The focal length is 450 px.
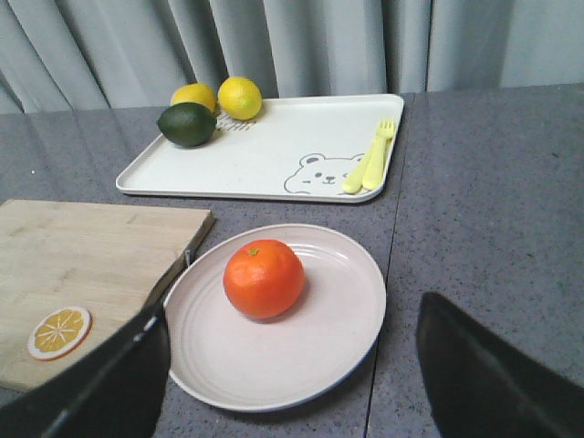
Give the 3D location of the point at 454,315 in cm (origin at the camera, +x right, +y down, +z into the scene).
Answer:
(3.6, 2.3, 9.9)

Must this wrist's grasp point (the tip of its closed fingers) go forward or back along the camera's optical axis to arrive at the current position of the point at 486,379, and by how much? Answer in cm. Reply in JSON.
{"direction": "back", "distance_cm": 3.8}

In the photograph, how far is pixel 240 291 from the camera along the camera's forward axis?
37.6cm

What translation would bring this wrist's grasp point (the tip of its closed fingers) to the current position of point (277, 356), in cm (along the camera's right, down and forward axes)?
(-1.2, 8.8, 25.0)

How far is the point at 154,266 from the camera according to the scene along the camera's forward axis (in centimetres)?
46.8

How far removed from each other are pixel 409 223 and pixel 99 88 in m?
0.702

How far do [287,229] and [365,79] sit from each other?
0.372 metres

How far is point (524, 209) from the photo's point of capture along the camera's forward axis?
1.498 ft

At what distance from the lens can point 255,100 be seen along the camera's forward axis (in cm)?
70.8

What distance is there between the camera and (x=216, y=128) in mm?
734

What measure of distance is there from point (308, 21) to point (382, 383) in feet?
1.899

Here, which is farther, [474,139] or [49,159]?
[49,159]

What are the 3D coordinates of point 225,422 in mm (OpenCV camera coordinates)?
(-47, 158, 335)

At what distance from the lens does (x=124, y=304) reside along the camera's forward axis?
1.415ft

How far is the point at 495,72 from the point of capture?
691 mm

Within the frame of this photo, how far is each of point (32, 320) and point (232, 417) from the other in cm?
23.3

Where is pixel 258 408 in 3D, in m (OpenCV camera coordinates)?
(-0.021, 0.135, 0.306)

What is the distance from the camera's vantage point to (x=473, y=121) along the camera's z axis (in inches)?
23.98

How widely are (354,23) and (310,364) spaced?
0.520 m

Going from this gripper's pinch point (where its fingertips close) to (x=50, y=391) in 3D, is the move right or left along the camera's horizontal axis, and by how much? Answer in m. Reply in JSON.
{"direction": "left", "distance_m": 0.043}

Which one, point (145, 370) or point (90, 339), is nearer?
point (145, 370)

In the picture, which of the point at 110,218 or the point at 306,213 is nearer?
the point at 306,213

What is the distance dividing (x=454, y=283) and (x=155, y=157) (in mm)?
481

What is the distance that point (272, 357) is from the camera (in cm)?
36.7

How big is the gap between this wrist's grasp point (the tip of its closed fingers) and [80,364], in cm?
5.3

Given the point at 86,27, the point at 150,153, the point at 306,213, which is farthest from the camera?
the point at 86,27

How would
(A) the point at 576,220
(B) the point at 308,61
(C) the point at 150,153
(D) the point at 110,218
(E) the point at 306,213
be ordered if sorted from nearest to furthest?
(A) the point at 576,220
(E) the point at 306,213
(D) the point at 110,218
(C) the point at 150,153
(B) the point at 308,61
